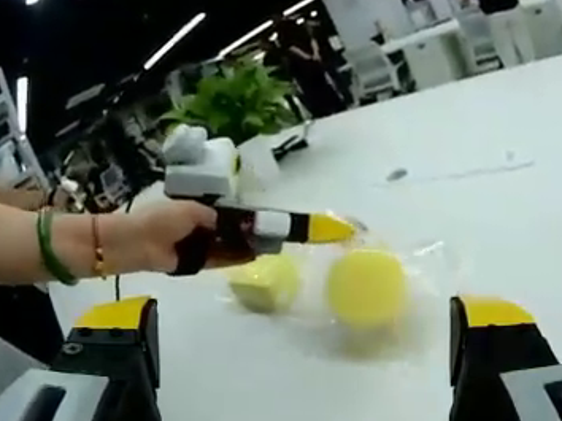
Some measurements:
For this photo, is the surface at x=351, y=197 or the potted plant at x=234, y=105 closer to the camera? Answer: The surface at x=351, y=197.
Need to know the nearer one: the surface at x=454, y=142 or the surface at x=283, y=266. Answer: The surface at x=283, y=266.
Of the surface at x=245, y=156 and the surface at x=54, y=3, which is a longer way from the camera? Answer: The surface at x=54, y=3.
camera to the surface at x=418, y=78 distance pls
Report lengths in cm. No need to be exact. Answer: 286 cm.
Less than 200 cm between the lens and the surface at x=335, y=185? Answer: Yes.
Not the pixel distance, the real one: how far is the potted plant at x=234, y=105 from the surface at x=245, y=156 in cm? No need to be exact. Answer: 13 cm.
